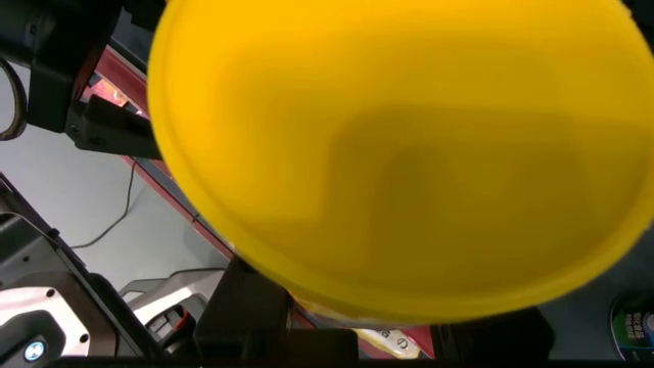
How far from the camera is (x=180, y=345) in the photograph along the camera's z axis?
92.2cm

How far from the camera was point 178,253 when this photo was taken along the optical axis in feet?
3.88

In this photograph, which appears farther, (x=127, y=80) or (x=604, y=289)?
(x=127, y=80)

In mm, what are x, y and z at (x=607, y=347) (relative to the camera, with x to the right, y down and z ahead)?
(206, 117, 244)

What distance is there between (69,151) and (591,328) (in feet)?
5.48

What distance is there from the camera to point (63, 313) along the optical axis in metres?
0.32

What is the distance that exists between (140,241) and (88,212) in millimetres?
251

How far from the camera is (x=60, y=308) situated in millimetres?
323

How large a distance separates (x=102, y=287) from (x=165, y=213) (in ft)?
3.11

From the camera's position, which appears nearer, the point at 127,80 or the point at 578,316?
the point at 578,316

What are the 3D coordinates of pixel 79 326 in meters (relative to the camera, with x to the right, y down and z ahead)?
(-0.236, 0.134, 0.317)

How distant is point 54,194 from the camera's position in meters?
1.28

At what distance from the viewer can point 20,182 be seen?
4.275ft

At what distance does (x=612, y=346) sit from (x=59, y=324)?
0.47m

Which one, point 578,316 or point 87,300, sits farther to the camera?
point 87,300

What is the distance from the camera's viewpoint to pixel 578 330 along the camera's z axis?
25.1cm

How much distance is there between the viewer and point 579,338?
25.1cm

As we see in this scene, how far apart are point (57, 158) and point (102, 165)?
197mm

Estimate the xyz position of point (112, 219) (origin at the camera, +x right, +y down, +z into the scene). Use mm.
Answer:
(-793, 123, 1236)

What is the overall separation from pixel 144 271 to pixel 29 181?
2.074ft

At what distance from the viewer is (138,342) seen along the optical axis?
329 millimetres
